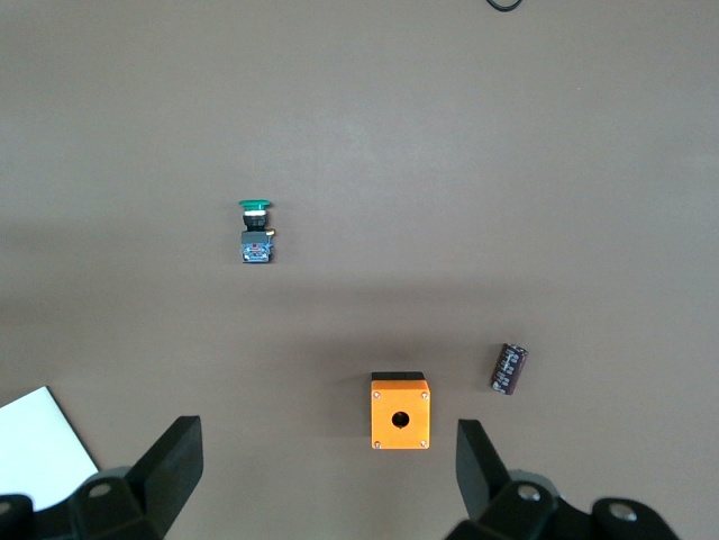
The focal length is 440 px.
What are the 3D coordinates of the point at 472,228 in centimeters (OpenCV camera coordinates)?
(14.3, -5.6, 56.5)

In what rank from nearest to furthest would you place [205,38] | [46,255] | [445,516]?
[205,38] → [46,255] → [445,516]

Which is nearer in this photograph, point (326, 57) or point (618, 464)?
point (326, 57)

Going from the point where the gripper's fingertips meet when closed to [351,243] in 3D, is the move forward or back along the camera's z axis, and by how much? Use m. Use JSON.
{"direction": "forward", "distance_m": 0.406}

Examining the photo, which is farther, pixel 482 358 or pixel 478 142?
pixel 482 358

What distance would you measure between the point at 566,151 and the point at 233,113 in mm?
426

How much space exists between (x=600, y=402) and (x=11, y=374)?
0.818 metres

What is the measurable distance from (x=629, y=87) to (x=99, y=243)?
71.2cm

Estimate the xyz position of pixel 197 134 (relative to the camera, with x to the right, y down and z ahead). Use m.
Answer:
(-0.211, -0.175, 0.553)

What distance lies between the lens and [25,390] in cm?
60.3

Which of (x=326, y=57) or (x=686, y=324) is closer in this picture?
(x=326, y=57)

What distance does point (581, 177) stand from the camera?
554mm

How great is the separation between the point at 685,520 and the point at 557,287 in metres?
0.394

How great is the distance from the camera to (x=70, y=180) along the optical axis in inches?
22.17

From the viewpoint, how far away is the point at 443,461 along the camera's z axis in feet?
2.007

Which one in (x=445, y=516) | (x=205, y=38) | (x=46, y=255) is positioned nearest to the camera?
(x=205, y=38)

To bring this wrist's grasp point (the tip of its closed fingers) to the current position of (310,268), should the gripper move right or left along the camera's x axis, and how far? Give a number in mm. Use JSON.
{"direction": "left", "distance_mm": 58}

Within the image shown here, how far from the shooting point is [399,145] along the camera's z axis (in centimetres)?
55.2

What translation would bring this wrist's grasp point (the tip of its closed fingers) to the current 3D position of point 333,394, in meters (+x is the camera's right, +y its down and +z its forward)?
(-0.030, 0.109, 0.436)

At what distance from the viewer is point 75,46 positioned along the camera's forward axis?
54.0 cm

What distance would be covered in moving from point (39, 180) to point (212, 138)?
0.237 metres

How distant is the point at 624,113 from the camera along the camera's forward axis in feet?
1.779

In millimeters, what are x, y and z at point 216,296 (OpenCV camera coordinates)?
(-196, 33, 582)

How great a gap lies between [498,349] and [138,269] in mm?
495

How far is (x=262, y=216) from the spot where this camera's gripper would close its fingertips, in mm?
415

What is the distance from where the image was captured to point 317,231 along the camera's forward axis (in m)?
0.568

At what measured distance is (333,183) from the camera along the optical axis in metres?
0.559
